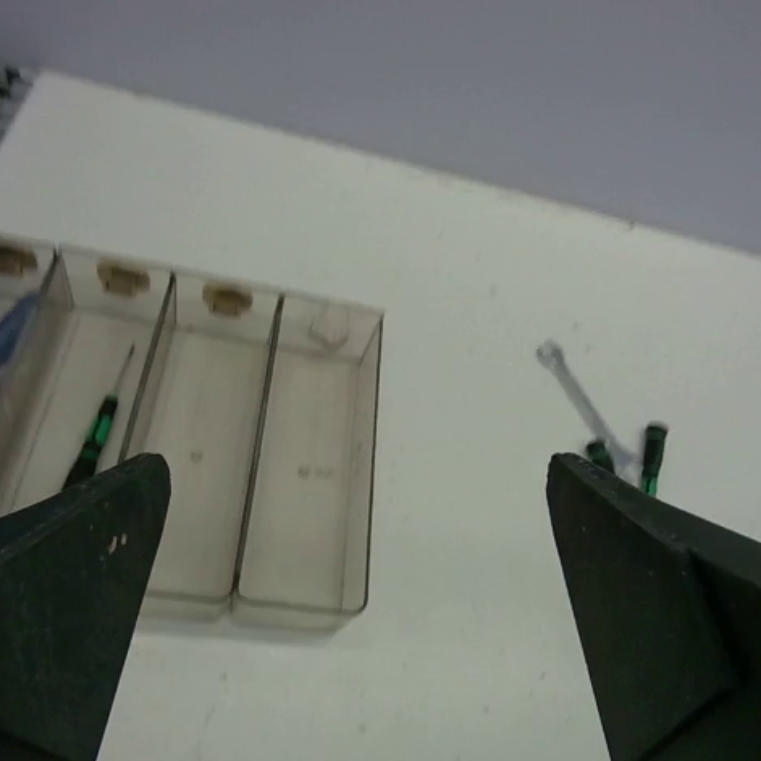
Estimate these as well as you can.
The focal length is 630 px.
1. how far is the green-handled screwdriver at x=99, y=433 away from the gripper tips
33.5 cm
